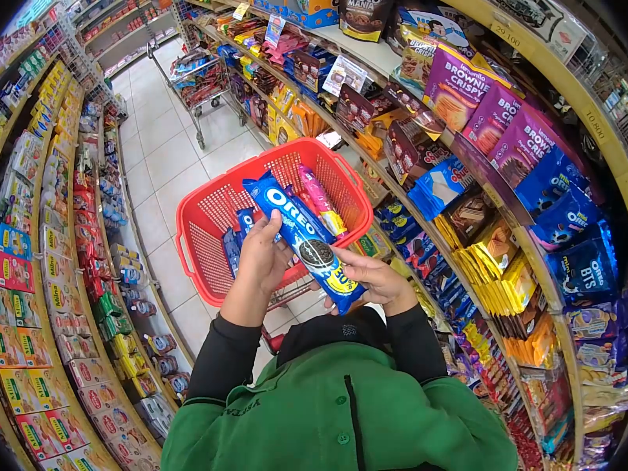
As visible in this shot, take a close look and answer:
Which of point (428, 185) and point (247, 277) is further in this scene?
point (428, 185)

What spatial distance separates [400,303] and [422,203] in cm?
28.8

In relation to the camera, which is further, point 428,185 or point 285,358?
point 428,185

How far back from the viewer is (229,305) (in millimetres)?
269

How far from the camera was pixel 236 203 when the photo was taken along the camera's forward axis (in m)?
0.615

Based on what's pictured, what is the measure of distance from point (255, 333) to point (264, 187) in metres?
0.196

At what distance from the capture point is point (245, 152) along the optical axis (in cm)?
133.0

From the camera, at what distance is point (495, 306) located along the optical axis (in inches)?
16.73

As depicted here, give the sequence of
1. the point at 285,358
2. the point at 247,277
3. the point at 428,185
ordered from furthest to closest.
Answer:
the point at 428,185, the point at 285,358, the point at 247,277

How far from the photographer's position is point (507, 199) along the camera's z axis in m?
0.299

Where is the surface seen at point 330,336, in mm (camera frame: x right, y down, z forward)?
(29, 175, 393)

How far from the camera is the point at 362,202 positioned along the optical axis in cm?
47.8

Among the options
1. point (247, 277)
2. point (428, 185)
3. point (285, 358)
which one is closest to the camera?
point (247, 277)

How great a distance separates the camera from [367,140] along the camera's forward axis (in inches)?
22.61

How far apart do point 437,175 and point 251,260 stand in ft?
1.454

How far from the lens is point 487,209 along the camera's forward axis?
485mm

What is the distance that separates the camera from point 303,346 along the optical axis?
1.287 feet

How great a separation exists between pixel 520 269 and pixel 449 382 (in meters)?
0.292

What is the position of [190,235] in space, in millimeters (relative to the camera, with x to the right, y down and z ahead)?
(-275, 0, 489)

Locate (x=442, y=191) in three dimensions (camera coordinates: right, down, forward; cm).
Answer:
(28.3, -9.8, 47.2)

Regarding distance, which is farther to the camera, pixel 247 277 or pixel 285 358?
pixel 285 358

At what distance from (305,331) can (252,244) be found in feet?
0.702

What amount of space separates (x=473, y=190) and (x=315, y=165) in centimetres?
40.7
